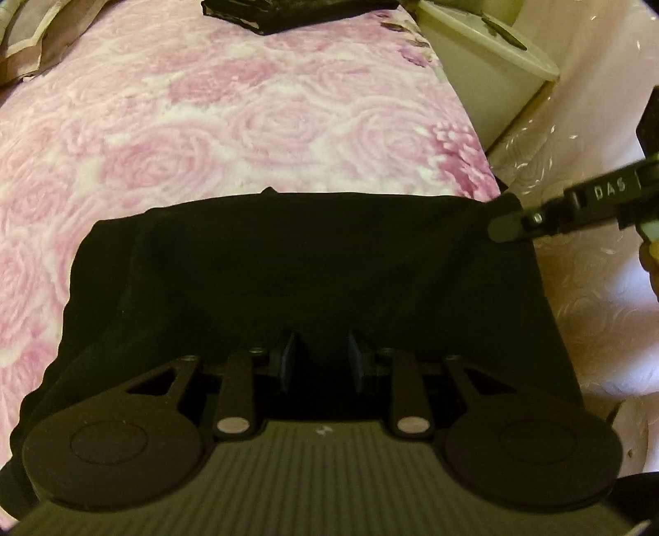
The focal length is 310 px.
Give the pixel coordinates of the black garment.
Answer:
[309,263]

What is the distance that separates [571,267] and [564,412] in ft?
2.822

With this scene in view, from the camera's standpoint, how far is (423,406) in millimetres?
70

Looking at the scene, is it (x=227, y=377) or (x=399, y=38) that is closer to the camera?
(x=227, y=377)

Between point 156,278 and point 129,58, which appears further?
point 129,58

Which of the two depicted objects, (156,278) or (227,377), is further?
(156,278)

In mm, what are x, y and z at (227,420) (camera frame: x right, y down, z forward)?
(-25, 34, 64)

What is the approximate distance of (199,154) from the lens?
0.804ft

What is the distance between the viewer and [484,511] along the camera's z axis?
0.037 metres

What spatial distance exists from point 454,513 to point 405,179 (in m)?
0.266

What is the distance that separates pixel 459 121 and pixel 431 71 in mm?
132

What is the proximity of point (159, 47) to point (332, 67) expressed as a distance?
0.295 metres

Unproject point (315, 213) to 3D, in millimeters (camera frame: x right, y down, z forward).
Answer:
(-11, -41, 198)

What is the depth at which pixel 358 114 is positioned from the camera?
29.7 cm

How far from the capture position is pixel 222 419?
6.4 cm

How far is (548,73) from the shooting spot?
0.542 m

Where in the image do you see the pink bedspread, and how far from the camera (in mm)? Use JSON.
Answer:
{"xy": [247, 123], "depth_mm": 268}

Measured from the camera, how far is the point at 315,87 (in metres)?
0.309

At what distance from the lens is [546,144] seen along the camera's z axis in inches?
28.02
